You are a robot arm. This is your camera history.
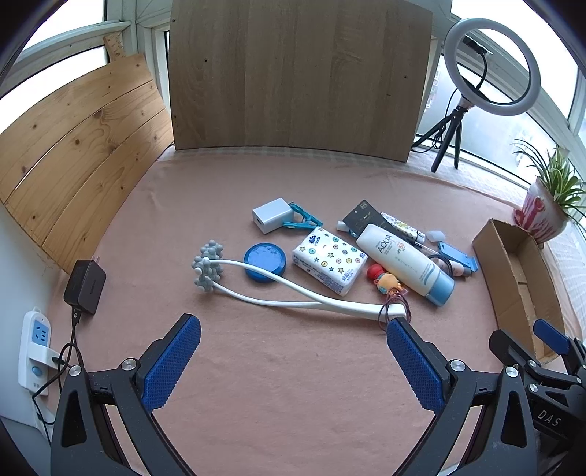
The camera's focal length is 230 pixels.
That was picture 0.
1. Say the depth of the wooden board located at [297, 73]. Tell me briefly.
Approximately 13.5 in.
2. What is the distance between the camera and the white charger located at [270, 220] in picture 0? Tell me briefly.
11.4 in.
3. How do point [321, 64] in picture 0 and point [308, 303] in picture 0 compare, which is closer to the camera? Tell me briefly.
It looks like point [308, 303] in picture 0 is nearer.
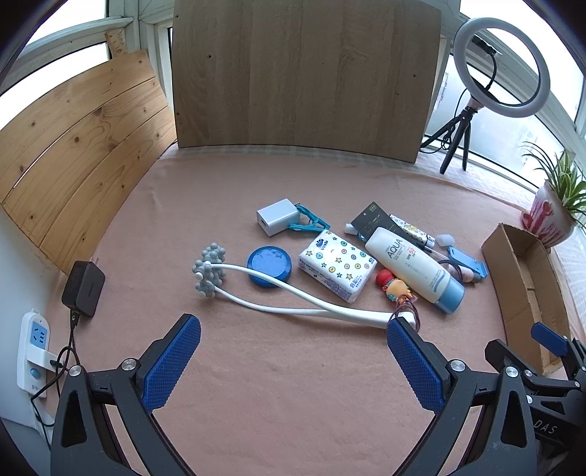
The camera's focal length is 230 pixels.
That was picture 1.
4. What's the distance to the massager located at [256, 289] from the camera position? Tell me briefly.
Around 9.6 in.
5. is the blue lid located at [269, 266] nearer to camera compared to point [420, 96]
Yes.
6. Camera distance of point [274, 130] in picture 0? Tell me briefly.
The camera is 16.9 in from point [274, 130] in picture 0.
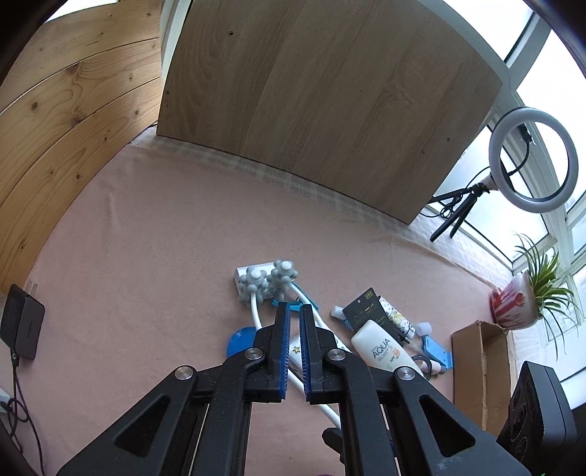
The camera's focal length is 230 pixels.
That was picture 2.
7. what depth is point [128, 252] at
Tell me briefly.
Approximately 8.0 in.
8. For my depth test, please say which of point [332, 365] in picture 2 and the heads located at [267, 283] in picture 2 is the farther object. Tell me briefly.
The heads located at [267, 283] in picture 2 is further away.
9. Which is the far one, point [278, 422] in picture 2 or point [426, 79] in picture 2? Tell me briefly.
That's point [426, 79] in picture 2.
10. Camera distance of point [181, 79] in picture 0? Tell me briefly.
Its depth is about 12.9 in.
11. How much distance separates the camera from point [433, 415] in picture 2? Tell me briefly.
Somewhere near 1.8 in.
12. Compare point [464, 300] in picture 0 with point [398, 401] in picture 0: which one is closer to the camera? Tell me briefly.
Looks like point [398, 401] in picture 0.
